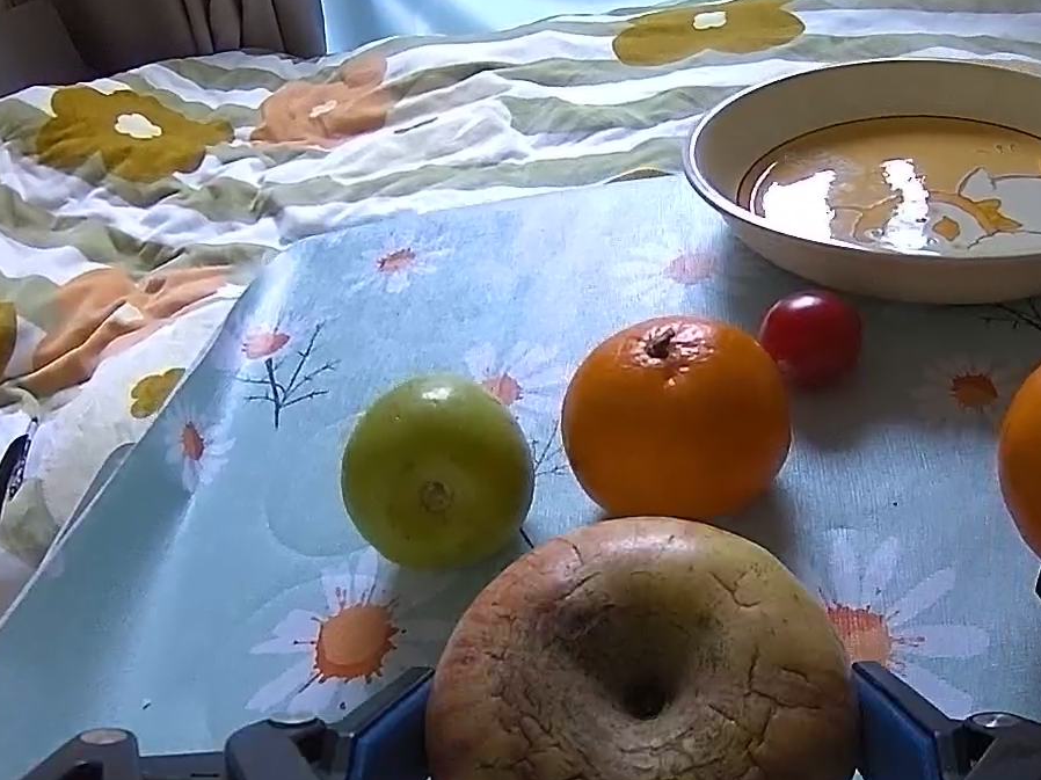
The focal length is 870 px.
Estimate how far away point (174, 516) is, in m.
0.28
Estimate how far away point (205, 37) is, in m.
1.34
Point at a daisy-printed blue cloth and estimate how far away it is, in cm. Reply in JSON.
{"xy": [217, 593], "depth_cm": 25.3}
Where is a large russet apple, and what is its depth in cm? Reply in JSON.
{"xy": [642, 708], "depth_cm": 12.5}
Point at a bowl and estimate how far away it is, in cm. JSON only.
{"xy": [932, 181], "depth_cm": 34.2}
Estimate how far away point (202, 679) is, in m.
0.23
